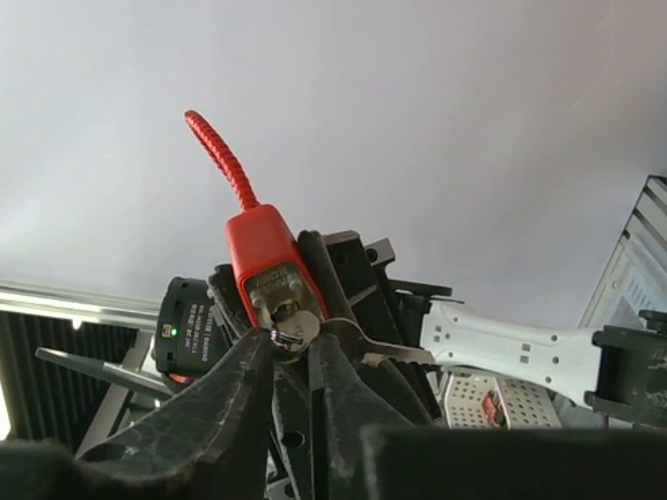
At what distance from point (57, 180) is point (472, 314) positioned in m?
0.534

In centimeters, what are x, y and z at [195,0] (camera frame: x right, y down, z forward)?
(-14.5, -26.1, 60.9)

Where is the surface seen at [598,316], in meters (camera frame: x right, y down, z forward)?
(0.346, 0.088, 0.765)

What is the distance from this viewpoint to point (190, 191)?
0.726m

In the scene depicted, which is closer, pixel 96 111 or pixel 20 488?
pixel 20 488

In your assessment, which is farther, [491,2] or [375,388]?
[491,2]

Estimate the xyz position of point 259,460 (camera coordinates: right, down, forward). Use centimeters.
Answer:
(-1.4, 4.0, 10.9)

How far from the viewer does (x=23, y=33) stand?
24.82 inches

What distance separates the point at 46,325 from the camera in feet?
11.722

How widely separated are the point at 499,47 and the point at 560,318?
0.388 meters

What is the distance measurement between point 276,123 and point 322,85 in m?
0.070

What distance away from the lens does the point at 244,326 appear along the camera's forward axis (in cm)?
15.6

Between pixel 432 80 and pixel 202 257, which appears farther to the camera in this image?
pixel 202 257

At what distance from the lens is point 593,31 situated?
61.0 centimetres

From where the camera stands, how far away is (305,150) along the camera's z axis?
69.5 centimetres

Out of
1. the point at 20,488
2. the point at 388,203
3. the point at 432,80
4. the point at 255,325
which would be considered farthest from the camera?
the point at 388,203

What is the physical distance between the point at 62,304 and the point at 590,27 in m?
0.746

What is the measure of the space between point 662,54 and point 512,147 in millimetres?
173

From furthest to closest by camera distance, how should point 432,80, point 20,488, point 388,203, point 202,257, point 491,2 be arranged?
1. point 202,257
2. point 388,203
3. point 432,80
4. point 491,2
5. point 20,488

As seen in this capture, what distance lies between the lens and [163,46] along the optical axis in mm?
634

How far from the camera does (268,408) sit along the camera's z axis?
0.398 feet

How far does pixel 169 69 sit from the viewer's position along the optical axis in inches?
25.54

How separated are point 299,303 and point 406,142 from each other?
0.560 m
